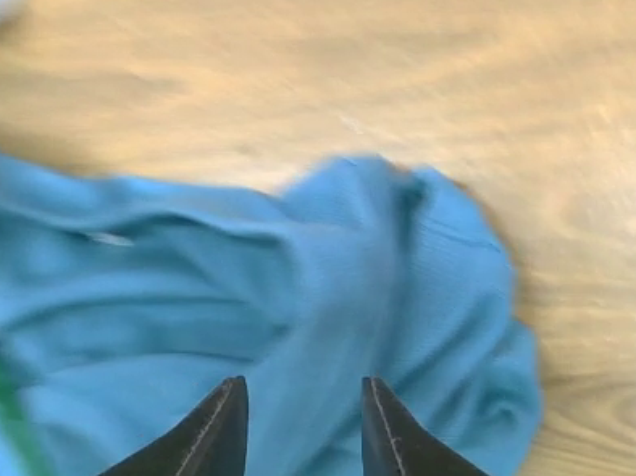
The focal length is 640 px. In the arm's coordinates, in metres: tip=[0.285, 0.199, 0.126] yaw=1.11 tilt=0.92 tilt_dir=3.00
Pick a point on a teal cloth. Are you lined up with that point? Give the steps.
Teal cloth: at (121, 292)
Where the gripper would land if lowered vertically: (383, 368)
Error right in the image ≈ -0.120 m
Error up in the image ≈ 0.026 m
Image right, in the arm's axes = (cos(yaw), sin(yaw)) = (cos(1.11), sin(1.11)) = (0.445, 0.896)
Image up, in the arm's axes = (-sin(yaw), cos(yaw)) = (-0.896, 0.445)
Move = error right * image right + error up * image up = -0.120 * (0.445, 0.896) + 0.026 * (-0.896, 0.445) = (-0.077, -0.096) m
Goal = tip + move = (0.285, 0.199) + (-0.077, -0.096) = (0.208, 0.103) m
Distance to move = sqrt((-0.077)^2 + (-0.096)^2) = 0.123 m
Lined up (within 0.02 m)? 0.123 >= 0.02, so no
